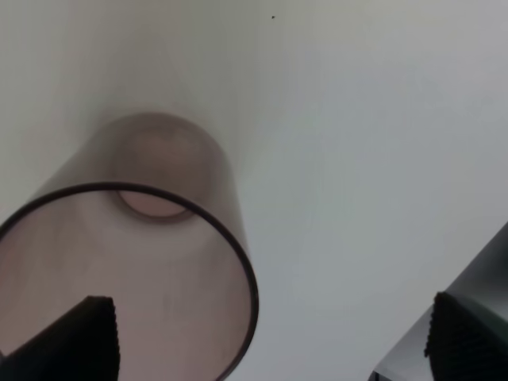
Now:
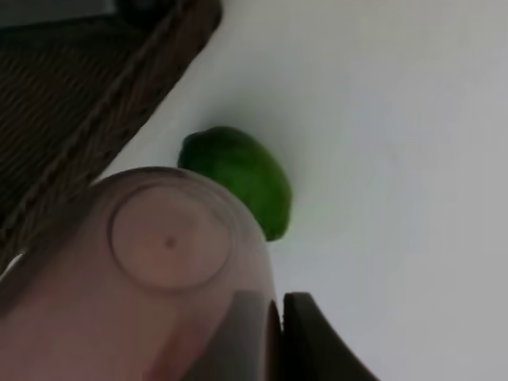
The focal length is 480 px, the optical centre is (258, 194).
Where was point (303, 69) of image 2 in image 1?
out of view
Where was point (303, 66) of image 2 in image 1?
out of view
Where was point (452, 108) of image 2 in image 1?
out of view
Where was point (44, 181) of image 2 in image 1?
out of view
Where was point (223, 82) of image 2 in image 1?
out of view
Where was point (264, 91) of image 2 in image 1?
out of view
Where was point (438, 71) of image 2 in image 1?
out of view
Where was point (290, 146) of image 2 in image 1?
out of view
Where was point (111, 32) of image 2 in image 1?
out of view
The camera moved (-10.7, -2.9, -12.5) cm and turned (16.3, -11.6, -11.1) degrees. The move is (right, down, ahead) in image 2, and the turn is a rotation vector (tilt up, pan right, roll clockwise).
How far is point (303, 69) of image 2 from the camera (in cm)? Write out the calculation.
Match in image 1: out of view, so can't triangulate
Depth ≈ 32.6 cm
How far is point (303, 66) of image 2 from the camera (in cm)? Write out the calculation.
Match in image 1: out of view, so can't triangulate
Depth ≈ 32.6 cm
